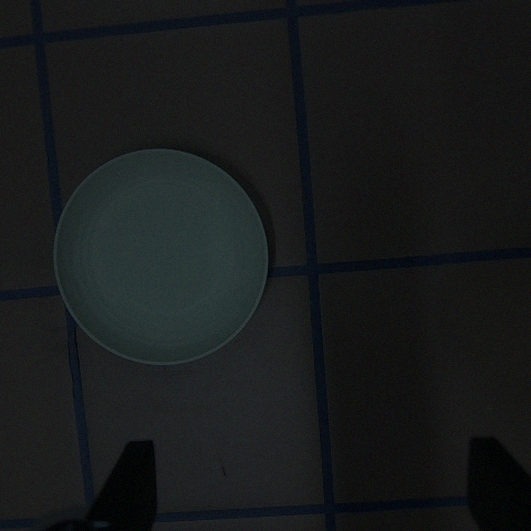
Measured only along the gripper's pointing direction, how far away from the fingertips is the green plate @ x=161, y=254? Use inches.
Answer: 13.4
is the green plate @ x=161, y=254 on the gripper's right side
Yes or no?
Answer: no
